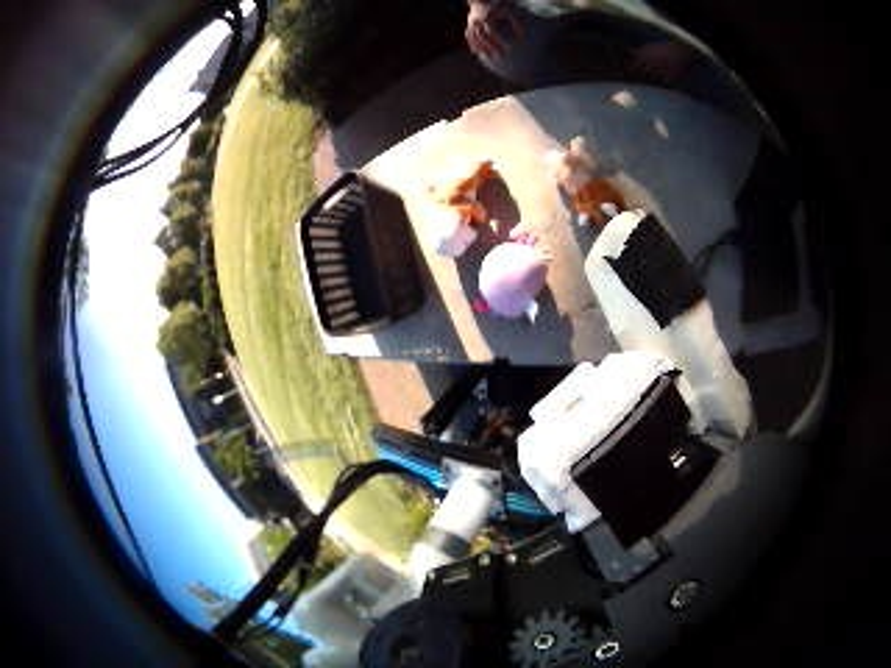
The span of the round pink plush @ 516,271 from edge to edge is 10.8 cm.
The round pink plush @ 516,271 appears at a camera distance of 31.8 cm.
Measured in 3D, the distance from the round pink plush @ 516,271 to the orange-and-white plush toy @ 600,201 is 17.5 cm.
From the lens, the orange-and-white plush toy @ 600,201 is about 23.9 cm away.
